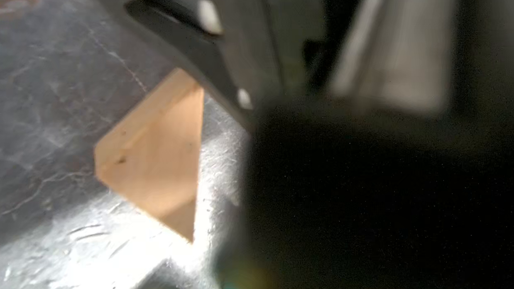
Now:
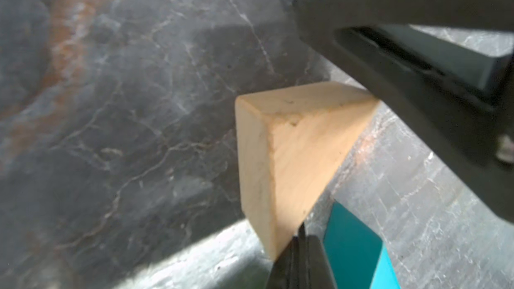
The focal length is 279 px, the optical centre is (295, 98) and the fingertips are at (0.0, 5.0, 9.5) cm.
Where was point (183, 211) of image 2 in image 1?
[66, 238]
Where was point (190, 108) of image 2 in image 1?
[63, 141]
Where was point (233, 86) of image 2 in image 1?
[109, 116]
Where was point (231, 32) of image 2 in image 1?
[101, 69]
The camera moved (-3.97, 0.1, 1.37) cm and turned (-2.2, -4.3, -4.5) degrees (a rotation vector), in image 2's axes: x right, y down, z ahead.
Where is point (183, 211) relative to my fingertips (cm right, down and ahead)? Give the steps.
Match in image 1: (66, 238)
Lens distortion: small
Without the rotation = (66, 238) rotated by (2.2, 4.3, 4.5) degrees = (93, 201)
Disparity in x = 93 - 183 = -90 px
Pixels from centre = 93 - 295 = -202 px
Depth = (focal length · move right - pixels from centre · move ahead) / disparity = (279 · (-3.97) - (-202) · 1.37) / (-90) = (-1107.63 - (-276.74)) / (-90) = -830.89 / (-90) = 9.2 cm
Right of the camera ≈ -3.7 cm
Down from the camera ≈ 3.5 cm
From the fingertips = (right, down, depth) - fingertips = (-3.7, 3.5, 9.2) - (0.0, 5.0, 9.5) = (-3.7, -1.5, -0.3) cm
Would closing now pinch that exact spot? maybe
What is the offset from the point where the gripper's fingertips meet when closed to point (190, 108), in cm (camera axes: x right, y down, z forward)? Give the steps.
Match in image 1: (63, 141)
Lens distortion: small
Without the rotation = (63, 141) rotated by (2.2, 4.3, 4.5) degrees = (95, 112)
Disparity in x = 95 - 190 = -95 px
Pixels from centre = 95 - 295 = -200 px
Depth = (focal length · move right - pixels from centre · move ahead) / disparity = (279 · (-3.97) - (-200) · 1.37) / (-95) = (-1107.63 - (-274)) / (-95) = -833.63 / (-95) = 8.8 cm
Right of the camera = (x - centre x) · depth / focal length = (190 - 295) · 8.8 / 279 = -3.3 cm
Down from the camera = (y - centre y) · depth / focal length = (108 - 98) · 8.8 / 279 = 0.3 cm
From the fingertips = (right, down, depth) - fingertips = (-3.3, 0.3, 8.8) - (0.0, 5.0, 9.5) = (-3.3, -4.7, -0.7) cm
Would closing now pinch that exact spot? no
